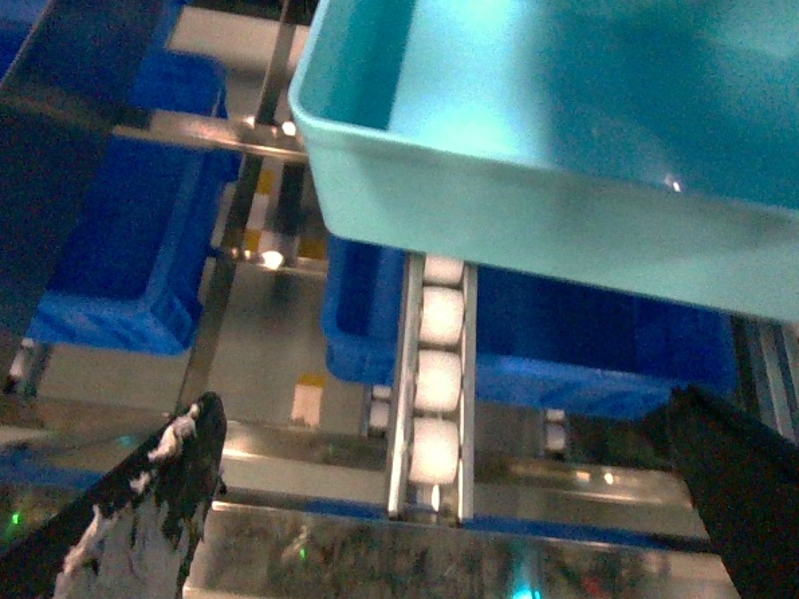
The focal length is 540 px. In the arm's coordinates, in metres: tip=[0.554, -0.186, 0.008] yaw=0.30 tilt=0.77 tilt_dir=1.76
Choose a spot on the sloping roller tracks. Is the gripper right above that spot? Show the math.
Sloping roller tracks: at (436, 405)
Going straight down, the gripper lands at: (387, 411)
Gap right in the image: about 0.024 m
Gap up in the image: about 0.002 m
Image right, in the arm's axes = (cos(yaw), sin(yaw)) = (cos(0.30), sin(0.30)) = (0.955, 0.296)
Image up, in the arm's axes = (-sin(yaw), cos(yaw)) = (-0.296, 0.955)
Move = gap right * image right + gap up * image up = 0.024 * (0.955, 0.296) + 0.002 * (-0.296, 0.955) = (0.022, 0.009) m
New position = tip + move = (0.554, -0.186) + (0.022, 0.009) = (0.576, -0.177) m
Length of the move = sqrt(0.022^2 + 0.009^2) = 0.024 m
Lined up (within 0.02 m)? 0.024 >= 0.02, so no
